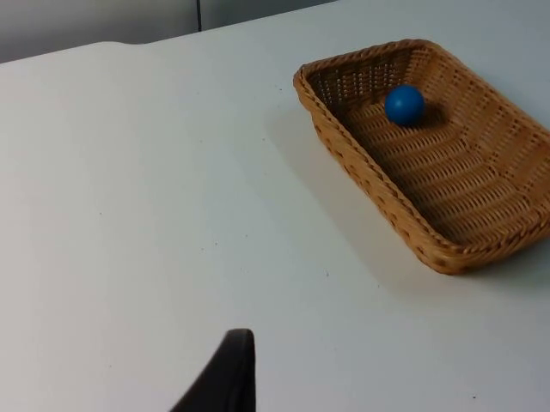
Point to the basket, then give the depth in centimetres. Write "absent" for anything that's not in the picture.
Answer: (345,148), 53.6cm
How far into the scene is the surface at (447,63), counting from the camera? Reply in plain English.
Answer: It's about 62.6cm away.
